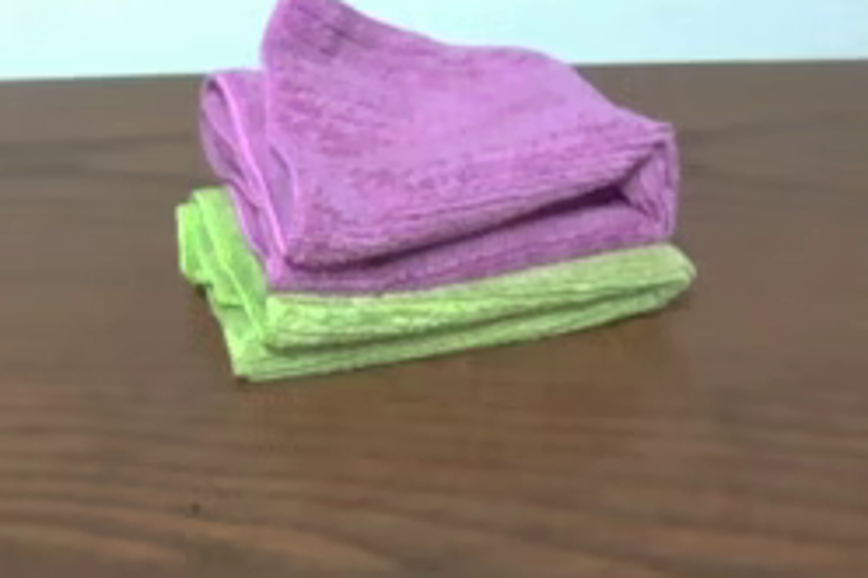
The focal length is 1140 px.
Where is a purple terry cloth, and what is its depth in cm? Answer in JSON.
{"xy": [432, 166], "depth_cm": 36.8}
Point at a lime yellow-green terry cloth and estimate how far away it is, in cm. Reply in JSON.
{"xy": [302, 334], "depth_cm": 37.1}
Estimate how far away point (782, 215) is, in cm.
44.7
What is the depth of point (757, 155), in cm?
48.6
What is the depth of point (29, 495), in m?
0.36
